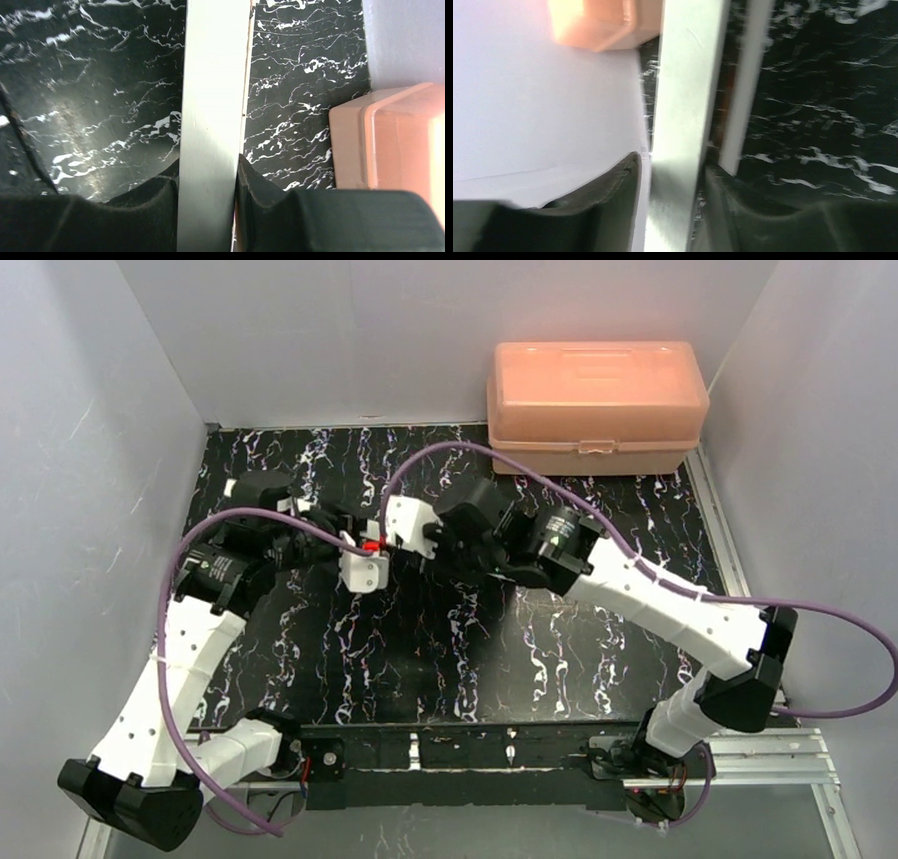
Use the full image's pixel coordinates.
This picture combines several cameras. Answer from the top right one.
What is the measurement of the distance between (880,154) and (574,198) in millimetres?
357

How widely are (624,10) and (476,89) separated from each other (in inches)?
13.54

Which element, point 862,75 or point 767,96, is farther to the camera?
point 767,96

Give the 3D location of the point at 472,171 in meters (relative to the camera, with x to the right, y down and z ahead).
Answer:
(-0.410, 0.091, 0.493)

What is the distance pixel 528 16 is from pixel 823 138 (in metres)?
0.642

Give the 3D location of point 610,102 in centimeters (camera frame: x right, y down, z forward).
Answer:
(-17.5, -6.3, 67.3)

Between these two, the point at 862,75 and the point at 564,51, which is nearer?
the point at 862,75

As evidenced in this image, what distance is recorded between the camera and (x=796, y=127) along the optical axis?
0.378 metres

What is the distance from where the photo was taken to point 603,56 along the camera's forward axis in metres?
0.666

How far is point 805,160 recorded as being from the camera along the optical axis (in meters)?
0.373

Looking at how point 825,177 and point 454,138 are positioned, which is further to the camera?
point 454,138

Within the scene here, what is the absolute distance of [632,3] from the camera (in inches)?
19.09

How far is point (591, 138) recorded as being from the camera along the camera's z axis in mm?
639

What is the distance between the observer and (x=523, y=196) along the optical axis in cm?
54.1

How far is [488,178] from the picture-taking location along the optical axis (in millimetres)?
507

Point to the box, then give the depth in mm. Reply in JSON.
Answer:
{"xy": [601, 18], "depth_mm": 467}

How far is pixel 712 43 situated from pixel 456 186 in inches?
23.57

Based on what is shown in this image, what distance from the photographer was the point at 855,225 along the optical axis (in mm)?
32
